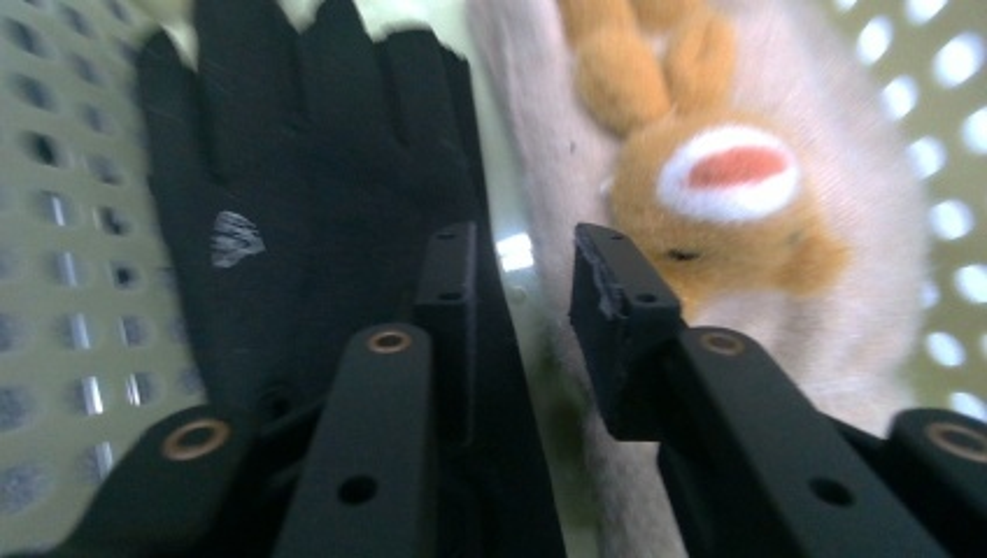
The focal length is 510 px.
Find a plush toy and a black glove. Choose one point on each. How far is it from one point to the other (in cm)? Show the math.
Plush toy: at (694, 103), depth ≈ 12.7 cm
Black glove: at (313, 166), depth ≈ 13.1 cm
Offset in the image plane ≈ 9.9 cm
Depth offset = 13.1 - 12.7 = 0.4 cm
Total distance = sqrt(offset in the image plane^2 + depth offset^2) = sqrt(9.9^2 + 0.4^2) = 9.9 cm
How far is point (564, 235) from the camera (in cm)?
13.7
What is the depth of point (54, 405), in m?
0.10
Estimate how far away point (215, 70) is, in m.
0.14
